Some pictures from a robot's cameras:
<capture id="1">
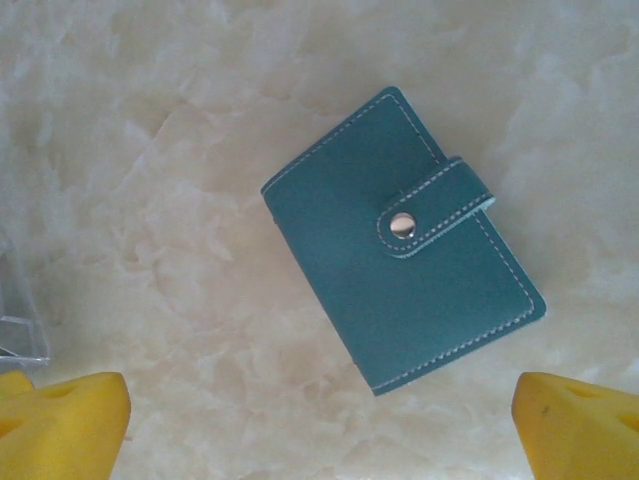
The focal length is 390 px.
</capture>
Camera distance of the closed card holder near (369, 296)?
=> ~15.8 cm
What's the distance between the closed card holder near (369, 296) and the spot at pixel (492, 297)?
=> ~4.6 cm
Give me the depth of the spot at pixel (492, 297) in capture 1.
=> ~13.8 cm
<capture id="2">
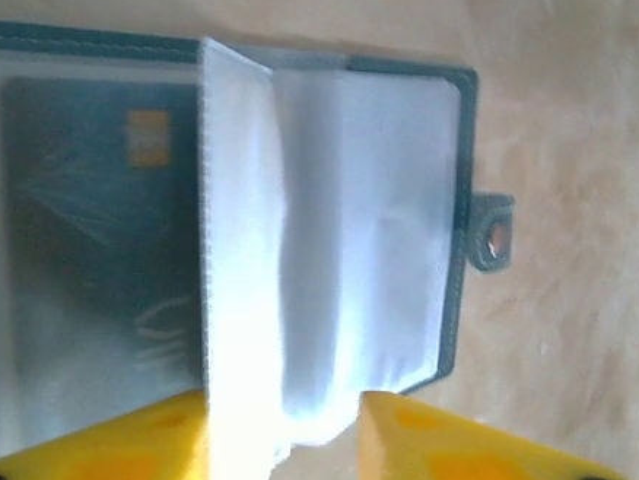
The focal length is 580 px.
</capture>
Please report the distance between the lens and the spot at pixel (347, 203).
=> ~14.0 cm
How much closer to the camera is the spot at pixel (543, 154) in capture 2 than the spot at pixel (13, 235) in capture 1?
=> 5.7 cm
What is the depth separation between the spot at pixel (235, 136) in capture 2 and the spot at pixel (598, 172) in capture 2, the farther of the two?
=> ~15.5 cm
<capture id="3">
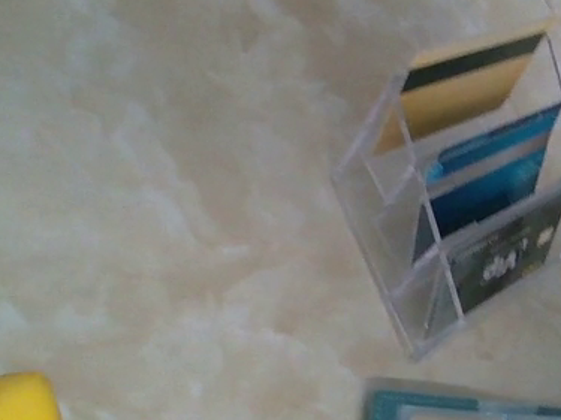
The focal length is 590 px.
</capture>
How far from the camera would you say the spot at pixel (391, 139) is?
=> ~23.7 cm
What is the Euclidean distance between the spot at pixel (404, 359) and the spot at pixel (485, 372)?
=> ~4.8 cm
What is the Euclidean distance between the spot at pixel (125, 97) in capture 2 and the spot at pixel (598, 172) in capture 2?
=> ~23.5 cm
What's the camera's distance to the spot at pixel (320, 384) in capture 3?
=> ~25.0 cm
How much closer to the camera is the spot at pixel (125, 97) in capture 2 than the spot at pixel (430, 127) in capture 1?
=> 6.3 cm
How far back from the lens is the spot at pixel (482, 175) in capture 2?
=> ~20.5 cm
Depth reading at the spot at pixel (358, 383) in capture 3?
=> ~25.6 cm
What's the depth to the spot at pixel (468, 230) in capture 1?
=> ~14.2 cm
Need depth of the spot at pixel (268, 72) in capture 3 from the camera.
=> ~27.3 cm
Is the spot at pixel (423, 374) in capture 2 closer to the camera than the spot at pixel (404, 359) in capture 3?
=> Yes
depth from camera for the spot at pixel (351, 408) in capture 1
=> ~18.1 cm
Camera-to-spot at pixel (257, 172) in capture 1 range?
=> ~20.2 cm
